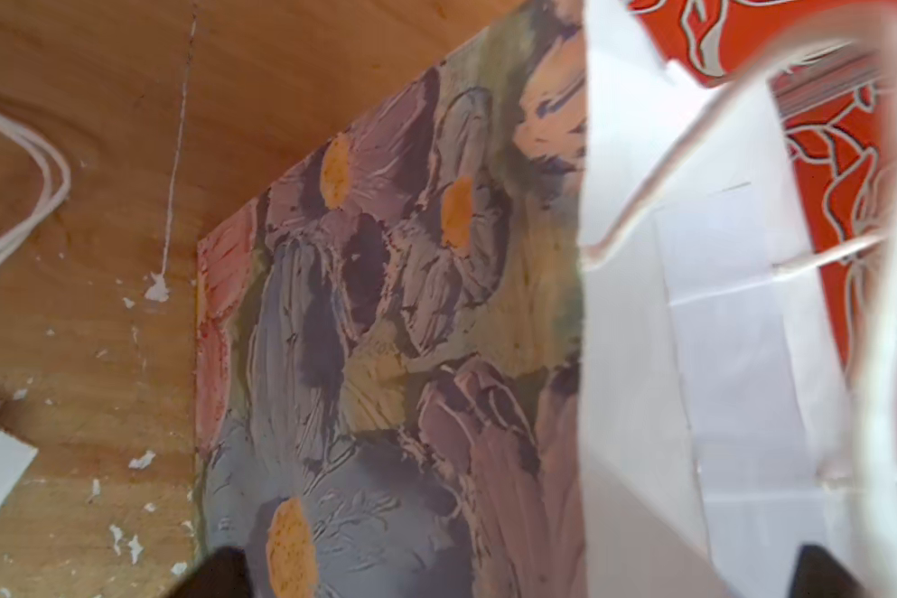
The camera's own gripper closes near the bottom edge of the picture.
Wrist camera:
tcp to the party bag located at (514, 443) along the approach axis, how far 1.7 inches.
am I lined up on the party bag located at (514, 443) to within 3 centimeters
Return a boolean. True
